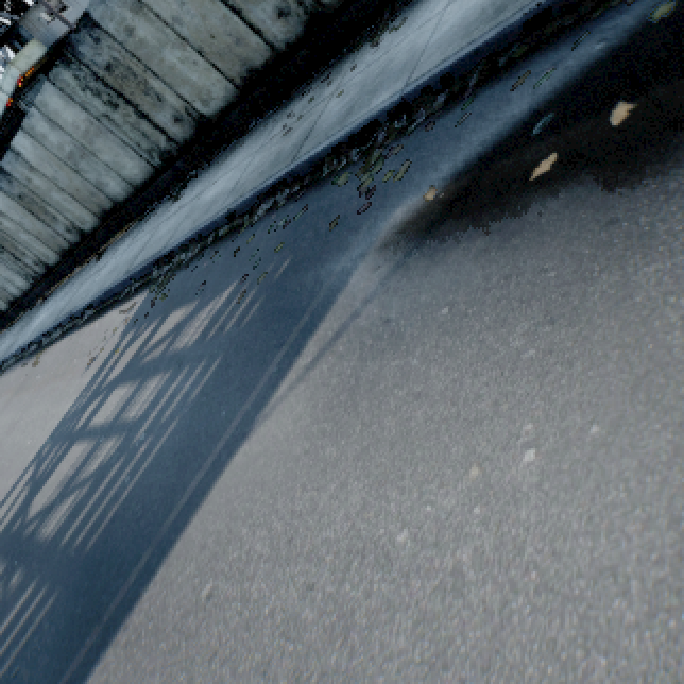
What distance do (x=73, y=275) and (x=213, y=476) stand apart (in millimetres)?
16822

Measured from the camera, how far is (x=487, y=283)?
3.65 m

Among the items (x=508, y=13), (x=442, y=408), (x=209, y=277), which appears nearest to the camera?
(x=442, y=408)

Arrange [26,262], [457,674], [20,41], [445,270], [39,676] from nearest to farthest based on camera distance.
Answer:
1. [457,674]
2. [445,270]
3. [39,676]
4. [26,262]
5. [20,41]

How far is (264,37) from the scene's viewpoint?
9.75 m

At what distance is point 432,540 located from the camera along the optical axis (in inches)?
114

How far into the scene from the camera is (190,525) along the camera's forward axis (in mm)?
4506

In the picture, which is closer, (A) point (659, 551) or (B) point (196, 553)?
(A) point (659, 551)

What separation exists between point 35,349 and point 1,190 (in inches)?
183

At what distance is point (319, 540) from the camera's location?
3418 mm

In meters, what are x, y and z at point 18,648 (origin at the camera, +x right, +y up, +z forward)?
(-2.53, -2.34, 5.41)

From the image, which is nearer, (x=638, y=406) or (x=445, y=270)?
(x=638, y=406)

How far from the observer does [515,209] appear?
387 centimetres

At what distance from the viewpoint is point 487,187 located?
4.25 metres

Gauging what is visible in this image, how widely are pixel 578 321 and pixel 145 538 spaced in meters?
3.37

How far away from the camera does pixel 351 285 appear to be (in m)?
4.88

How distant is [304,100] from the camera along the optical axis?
30.5ft

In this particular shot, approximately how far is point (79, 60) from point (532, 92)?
1012cm

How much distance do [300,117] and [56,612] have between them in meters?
6.20

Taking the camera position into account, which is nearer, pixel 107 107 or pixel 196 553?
pixel 196 553

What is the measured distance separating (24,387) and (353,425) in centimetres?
1225

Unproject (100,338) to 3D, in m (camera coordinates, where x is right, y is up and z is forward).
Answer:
(-3.98, 0.08, 10.87)

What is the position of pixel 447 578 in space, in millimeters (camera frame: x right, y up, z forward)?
(363, -841, 2725)
